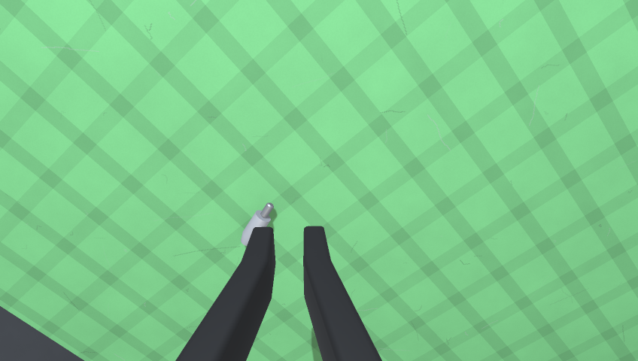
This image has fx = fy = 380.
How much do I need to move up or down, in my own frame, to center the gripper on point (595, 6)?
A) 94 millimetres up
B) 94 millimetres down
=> A
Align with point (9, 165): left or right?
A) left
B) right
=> A
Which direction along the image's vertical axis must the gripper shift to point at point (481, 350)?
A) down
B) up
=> A
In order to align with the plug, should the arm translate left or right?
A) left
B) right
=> A
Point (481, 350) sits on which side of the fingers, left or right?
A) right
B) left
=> A
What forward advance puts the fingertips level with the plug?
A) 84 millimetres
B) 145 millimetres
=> A
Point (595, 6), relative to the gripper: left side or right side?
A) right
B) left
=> A
